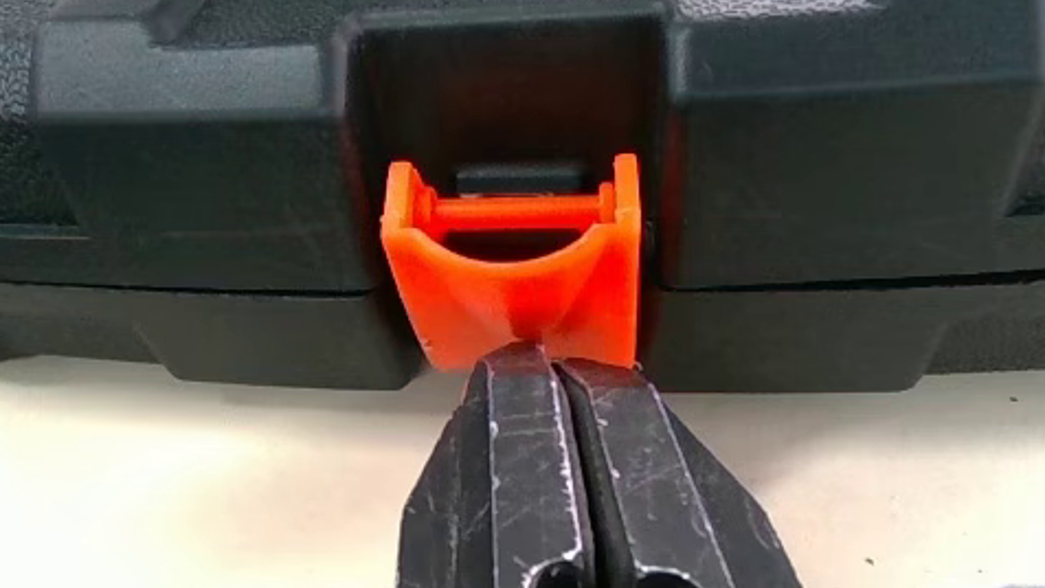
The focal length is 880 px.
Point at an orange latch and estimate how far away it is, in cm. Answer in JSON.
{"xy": [514, 270], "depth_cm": 8.7}
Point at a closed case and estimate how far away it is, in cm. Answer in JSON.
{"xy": [60, 73], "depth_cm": 9.6}
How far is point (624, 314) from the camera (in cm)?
9.7
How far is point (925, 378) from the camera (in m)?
0.127
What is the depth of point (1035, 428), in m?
0.119
